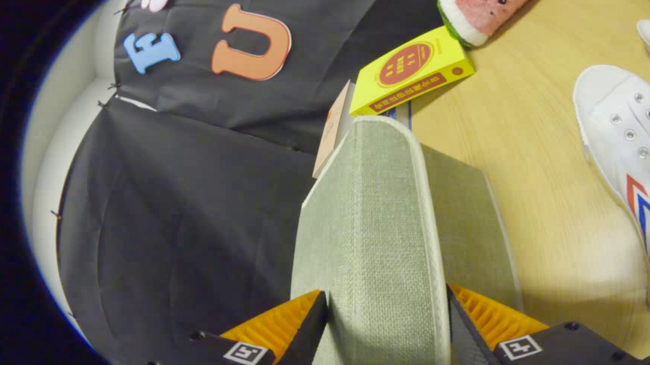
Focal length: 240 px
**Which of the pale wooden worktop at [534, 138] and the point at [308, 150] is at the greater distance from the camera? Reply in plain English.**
Of the two, the pale wooden worktop at [534, 138] and the point at [308, 150], the farther is the point at [308, 150].

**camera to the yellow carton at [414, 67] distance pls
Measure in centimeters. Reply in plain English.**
The distance from the camera to the yellow carton at [414, 67] is 38 centimeters.

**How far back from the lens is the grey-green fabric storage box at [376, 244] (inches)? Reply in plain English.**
In this image, the depth of the grey-green fabric storage box at [376, 244] is roughly 5 inches.

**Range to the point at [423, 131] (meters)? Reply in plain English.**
The distance from the camera to the point at [423, 131] is 0.43 meters.

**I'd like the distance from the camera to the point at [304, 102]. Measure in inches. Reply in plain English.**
Relative to the camera, the point at [304, 102] sits at a depth of 34 inches.

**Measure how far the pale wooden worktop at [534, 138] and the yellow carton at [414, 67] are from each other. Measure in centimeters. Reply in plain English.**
Between the pale wooden worktop at [534, 138] and the yellow carton at [414, 67], the distance is 28 centimeters.

